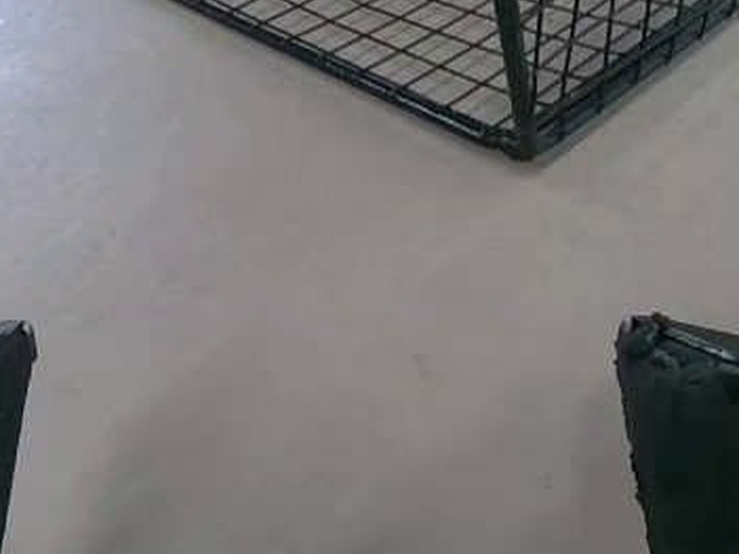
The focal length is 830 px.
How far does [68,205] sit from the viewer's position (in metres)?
0.166

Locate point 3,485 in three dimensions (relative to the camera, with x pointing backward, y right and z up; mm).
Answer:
(-85, -39, -22)

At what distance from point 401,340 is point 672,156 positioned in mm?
66

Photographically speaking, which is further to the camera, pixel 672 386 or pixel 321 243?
pixel 321 243

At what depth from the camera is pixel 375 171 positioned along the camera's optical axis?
0.167 meters

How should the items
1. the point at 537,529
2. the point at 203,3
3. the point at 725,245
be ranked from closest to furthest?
the point at 537,529
the point at 725,245
the point at 203,3

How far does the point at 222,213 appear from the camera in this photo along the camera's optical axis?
0.531ft

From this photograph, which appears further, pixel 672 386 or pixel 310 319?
pixel 310 319

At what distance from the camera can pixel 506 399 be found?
130mm

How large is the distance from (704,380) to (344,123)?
0.109m

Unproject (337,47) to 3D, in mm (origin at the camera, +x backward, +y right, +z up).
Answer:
(-191, -7, 53)

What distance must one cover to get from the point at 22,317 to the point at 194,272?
0.108ft

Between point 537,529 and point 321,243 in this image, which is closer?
point 537,529

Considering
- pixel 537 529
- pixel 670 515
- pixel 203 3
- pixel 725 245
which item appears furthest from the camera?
pixel 203 3

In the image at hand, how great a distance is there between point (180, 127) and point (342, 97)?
0.036 metres

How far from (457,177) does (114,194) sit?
69 mm

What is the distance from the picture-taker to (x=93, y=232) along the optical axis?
160 mm

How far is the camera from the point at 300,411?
13.0 cm

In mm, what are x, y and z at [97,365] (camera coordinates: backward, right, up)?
(-137, -46, -15)

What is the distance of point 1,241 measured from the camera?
0.160 meters

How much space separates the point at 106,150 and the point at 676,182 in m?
0.114

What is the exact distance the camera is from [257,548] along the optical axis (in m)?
0.115

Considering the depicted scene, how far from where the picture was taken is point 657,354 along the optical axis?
0.096 meters
